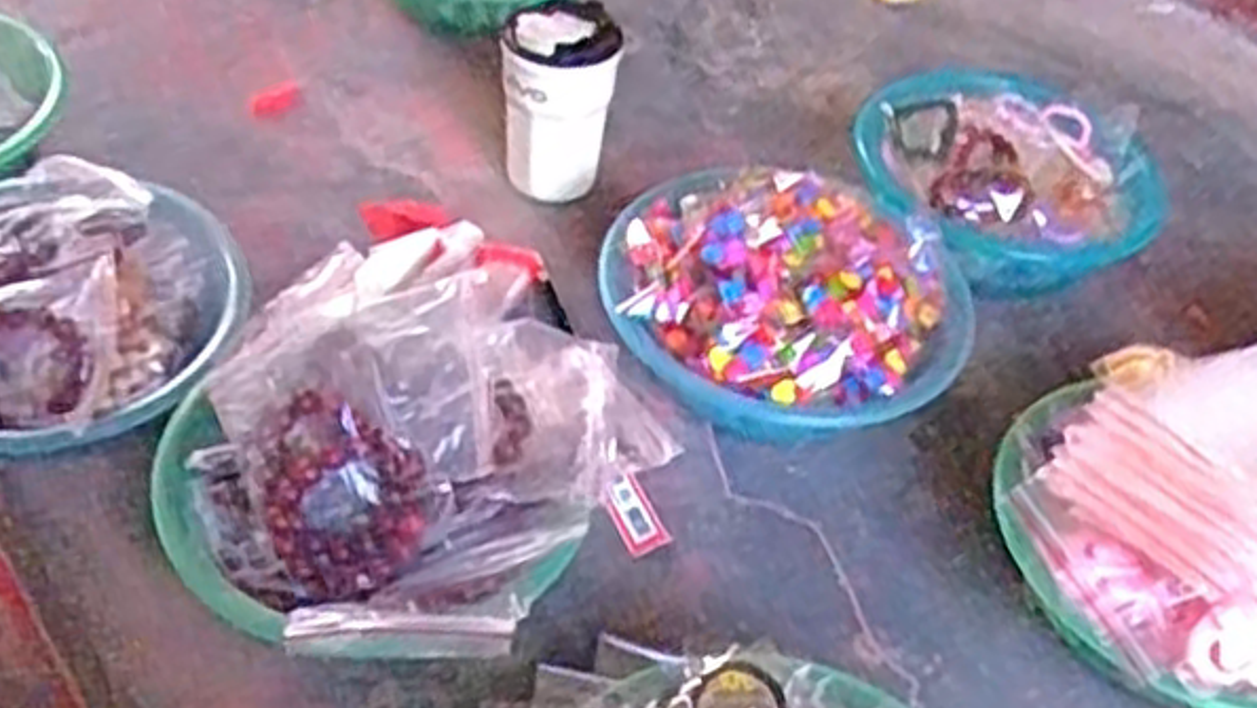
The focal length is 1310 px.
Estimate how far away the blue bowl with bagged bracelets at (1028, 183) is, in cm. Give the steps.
Endpoints: (864, 180), (1163, 180)
Physical size: about 22.9 cm
Size in the image = 1163 - 864 = 299 px
Distance = focal length * physical size / size in the image = 1310 * 22.9 / 299 = 100.3 cm
